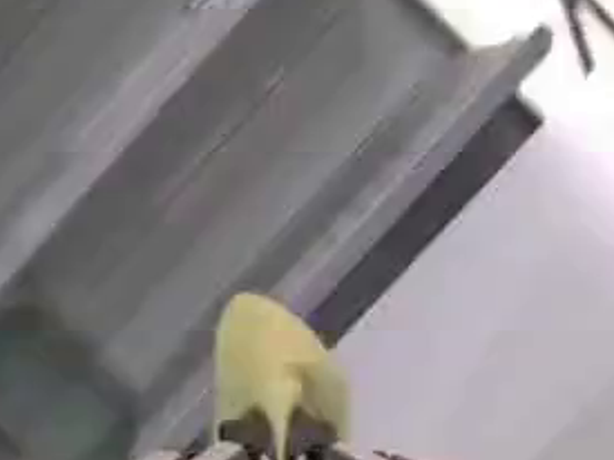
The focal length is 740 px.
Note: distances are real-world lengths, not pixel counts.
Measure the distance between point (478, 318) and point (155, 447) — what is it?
2.509 feet

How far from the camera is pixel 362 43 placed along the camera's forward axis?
1.425 metres

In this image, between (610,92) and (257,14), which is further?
(257,14)

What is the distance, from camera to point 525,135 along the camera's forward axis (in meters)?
1.466

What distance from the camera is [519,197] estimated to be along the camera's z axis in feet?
1.814

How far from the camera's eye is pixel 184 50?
100.5 centimetres

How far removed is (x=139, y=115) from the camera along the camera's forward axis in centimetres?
101.4

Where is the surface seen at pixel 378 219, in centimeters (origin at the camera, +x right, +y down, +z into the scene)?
(10.1, -1.4, 109.0)

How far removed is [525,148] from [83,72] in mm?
1013

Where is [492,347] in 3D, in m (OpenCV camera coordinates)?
(0.103, 0.067, 0.428)

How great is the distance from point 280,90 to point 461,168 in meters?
0.376

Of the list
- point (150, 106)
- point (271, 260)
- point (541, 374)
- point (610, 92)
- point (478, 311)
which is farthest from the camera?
point (271, 260)

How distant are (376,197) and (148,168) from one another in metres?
0.484

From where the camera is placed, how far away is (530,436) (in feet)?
1.127

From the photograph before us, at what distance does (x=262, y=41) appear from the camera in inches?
54.99

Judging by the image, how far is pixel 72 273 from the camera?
138.5cm

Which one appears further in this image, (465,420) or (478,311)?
(478,311)

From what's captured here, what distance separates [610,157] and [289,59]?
989 millimetres

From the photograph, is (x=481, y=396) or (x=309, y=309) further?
(x=309, y=309)

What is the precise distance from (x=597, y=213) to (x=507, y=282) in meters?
0.065

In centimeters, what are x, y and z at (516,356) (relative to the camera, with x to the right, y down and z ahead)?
(11.0, 6.7, 40.0)

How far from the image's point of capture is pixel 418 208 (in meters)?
1.432

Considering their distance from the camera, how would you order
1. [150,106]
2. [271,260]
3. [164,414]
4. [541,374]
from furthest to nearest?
[271,260] > [164,414] > [150,106] > [541,374]
